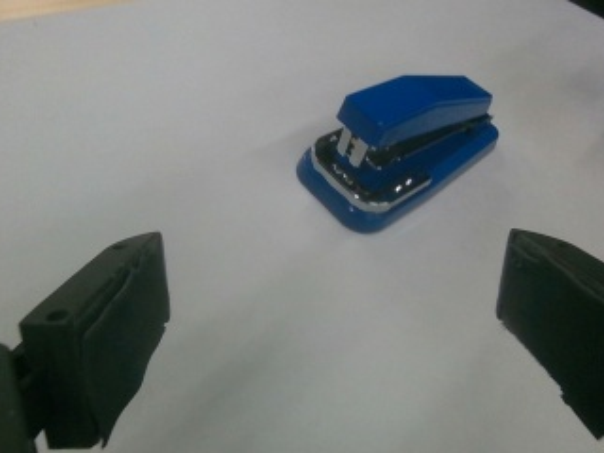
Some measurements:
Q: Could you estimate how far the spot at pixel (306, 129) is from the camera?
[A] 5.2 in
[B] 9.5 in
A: B
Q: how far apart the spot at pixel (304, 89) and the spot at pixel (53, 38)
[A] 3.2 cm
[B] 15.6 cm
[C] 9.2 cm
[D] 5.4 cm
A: B
